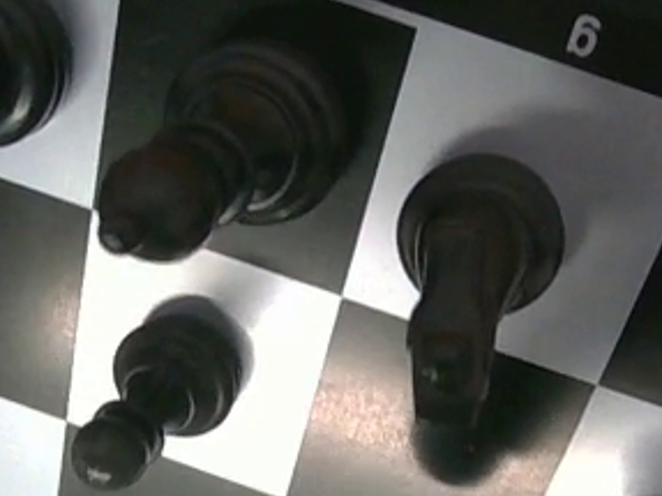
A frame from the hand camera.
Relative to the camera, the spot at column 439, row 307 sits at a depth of 0.075 m.
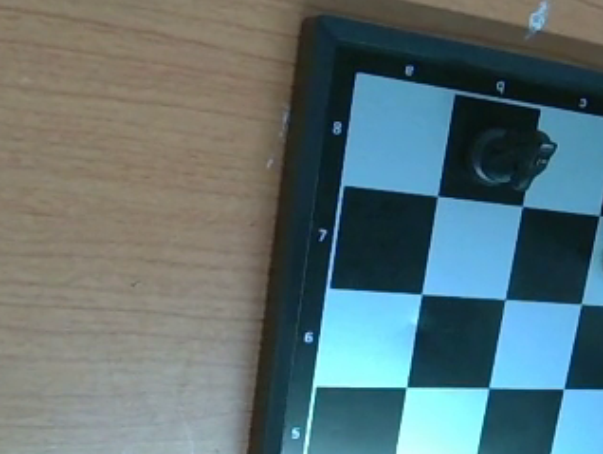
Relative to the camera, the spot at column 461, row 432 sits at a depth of 0.249 m.
